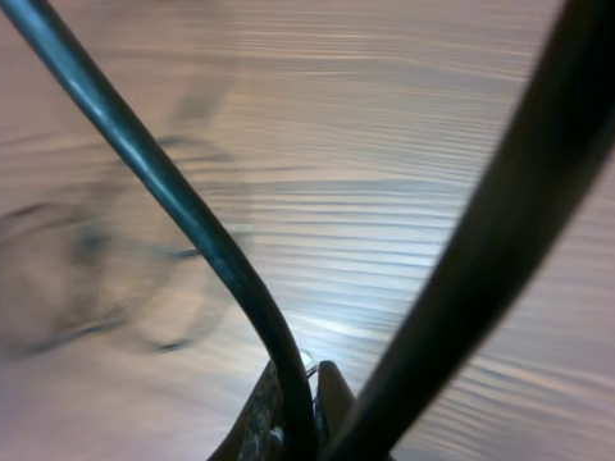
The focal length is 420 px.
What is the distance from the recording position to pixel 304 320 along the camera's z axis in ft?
1.037

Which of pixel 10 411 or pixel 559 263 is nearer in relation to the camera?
pixel 559 263

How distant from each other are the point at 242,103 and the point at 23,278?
0.247m

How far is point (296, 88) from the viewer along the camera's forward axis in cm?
35.7

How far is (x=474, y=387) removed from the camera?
0.287 meters

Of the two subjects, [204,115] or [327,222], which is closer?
[327,222]

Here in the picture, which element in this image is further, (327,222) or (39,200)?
(39,200)

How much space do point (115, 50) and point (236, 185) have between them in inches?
7.53

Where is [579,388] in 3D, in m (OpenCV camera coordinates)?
(0.183, 0.107, 0.275)

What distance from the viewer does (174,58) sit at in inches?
15.16

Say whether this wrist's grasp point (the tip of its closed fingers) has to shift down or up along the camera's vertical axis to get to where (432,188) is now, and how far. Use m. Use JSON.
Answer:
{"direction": "up", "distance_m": 0.066}

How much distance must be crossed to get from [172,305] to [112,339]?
0.191 feet

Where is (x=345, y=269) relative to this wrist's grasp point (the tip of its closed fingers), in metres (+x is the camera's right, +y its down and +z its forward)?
(0.028, -0.004, 0.224)

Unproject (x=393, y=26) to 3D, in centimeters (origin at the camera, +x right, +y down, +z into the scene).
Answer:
(7.4, -17.5, 35.3)

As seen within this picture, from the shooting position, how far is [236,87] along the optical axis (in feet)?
1.205

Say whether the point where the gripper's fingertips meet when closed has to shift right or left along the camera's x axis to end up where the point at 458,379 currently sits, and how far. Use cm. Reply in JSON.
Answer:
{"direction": "right", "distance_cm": 10.4}

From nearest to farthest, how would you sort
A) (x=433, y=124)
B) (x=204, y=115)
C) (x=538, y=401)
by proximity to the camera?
(x=538, y=401), (x=433, y=124), (x=204, y=115)

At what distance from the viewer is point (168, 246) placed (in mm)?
348

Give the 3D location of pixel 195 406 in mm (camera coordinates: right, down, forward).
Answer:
(-85, 135, 318)

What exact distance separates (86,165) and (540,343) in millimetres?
399

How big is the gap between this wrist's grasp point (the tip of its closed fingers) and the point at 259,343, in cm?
23.3

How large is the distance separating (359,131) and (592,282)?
0.204 metres

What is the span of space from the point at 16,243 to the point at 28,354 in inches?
3.90

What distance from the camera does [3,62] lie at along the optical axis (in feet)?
1.382

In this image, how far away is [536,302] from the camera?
29.0cm

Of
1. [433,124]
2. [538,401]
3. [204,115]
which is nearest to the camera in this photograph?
[538,401]

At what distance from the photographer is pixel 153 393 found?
32.5cm
